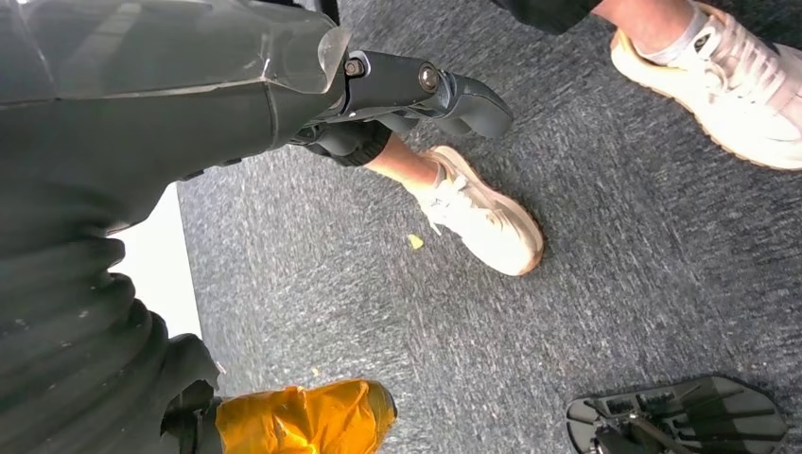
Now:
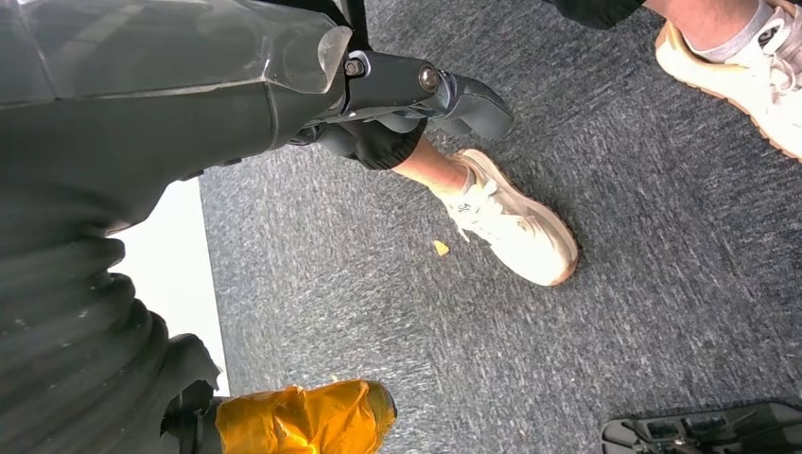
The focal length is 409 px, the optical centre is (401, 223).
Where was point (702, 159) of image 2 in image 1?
[653, 154]
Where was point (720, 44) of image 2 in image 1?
[662, 49]
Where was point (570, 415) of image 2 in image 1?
[538, 397]
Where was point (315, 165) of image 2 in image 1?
[292, 163]
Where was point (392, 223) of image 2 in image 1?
[368, 218]
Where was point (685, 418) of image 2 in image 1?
[639, 394]
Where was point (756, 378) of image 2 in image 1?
[701, 355]
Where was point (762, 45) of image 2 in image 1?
[698, 51]
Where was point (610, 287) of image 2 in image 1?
[573, 275]
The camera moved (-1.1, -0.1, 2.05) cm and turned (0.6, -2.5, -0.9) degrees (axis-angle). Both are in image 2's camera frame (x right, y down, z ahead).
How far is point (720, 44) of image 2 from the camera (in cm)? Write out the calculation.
Match in image 1: (662, 49)
Lens distortion: small
With the camera's turn undone = (662, 49) rotated by (-0.6, 2.5, 0.9) degrees = (689, 53)
Shift in x = 689 − 720 = -31 px
Pixels from centre = 689 − 401 = 288 px
Depth = (focal length × move right − pixels from centre × move ahead) ÷ shift = (409 × (-1.1) − 288 × 2.05) ÷ (-31) = (-449.9 − 590.4) ÷ (-31) = -1040.3 ÷ (-31) = 33.6 cm
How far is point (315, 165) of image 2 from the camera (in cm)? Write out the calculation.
Match in image 1: (292, 163)
Lens distortion: small
With the camera's turn undone = (292, 163) rotated by (-0.6, 2.5, 0.9) degrees = (312, 166)
Shift in x = 312 − 315 = -3 px, too small to triangulate
Estimated depth ≈ 86.4 cm
